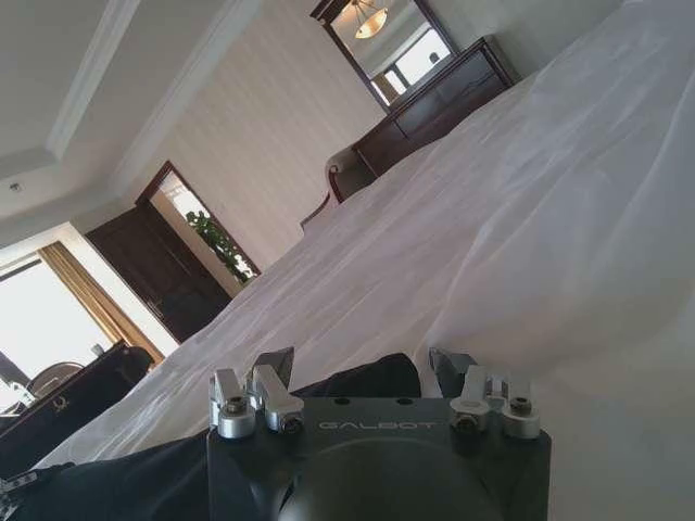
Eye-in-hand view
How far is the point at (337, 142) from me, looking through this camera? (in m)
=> Approximately 3.731 m.
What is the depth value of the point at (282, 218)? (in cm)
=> Its depth is about 436.3 cm.
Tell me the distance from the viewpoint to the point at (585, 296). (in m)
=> I'd say 0.171 m.
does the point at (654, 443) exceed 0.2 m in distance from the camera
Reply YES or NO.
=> NO
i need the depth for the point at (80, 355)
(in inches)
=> I'd estimate 184.3 in.
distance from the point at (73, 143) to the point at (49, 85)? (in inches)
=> It's about 29.2 in.
